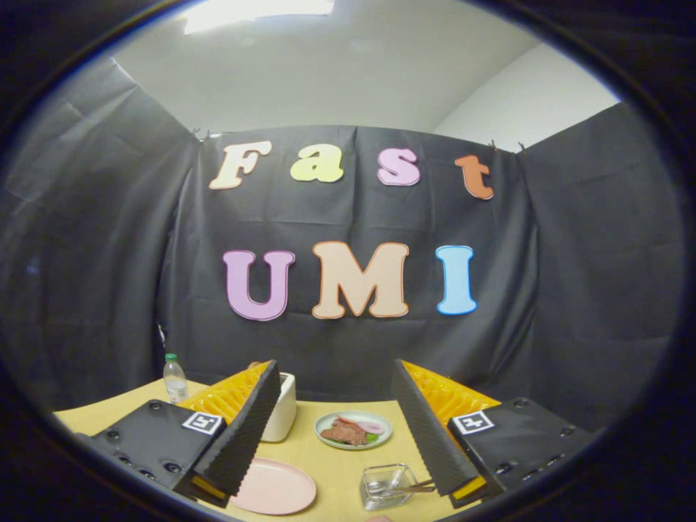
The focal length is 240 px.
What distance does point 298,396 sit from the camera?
78.5 centimetres

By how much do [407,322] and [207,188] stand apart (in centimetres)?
115.5

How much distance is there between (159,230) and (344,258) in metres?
0.894

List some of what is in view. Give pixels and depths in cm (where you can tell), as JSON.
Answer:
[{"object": "small wire cutlery holder", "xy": [387, 483]}, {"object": "white container", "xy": [282, 415], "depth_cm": 42.5}, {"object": "tan table", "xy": [339, 464]}, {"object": "water bottle", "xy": [174, 378]}, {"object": "pink plate", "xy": [272, 488]}]

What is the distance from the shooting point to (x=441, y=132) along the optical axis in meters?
1.842

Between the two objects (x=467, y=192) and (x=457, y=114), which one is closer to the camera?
(x=467, y=192)

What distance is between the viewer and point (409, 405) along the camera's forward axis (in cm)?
9.6

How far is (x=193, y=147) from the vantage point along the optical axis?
106.0cm

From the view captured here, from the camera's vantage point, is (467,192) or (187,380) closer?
(187,380)

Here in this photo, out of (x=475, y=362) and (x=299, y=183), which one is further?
(x=299, y=183)

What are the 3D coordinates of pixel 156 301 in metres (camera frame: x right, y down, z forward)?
(-0.883, 0.205, 0.814)

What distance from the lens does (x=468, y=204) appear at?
3.050 feet

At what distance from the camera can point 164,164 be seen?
2.911ft

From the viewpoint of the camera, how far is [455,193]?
942 millimetres

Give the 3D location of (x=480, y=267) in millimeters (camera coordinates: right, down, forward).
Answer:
(539, 27, 863)

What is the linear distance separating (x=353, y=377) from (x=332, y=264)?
1.657 feet

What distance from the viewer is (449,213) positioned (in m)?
0.921

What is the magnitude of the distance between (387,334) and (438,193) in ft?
2.312
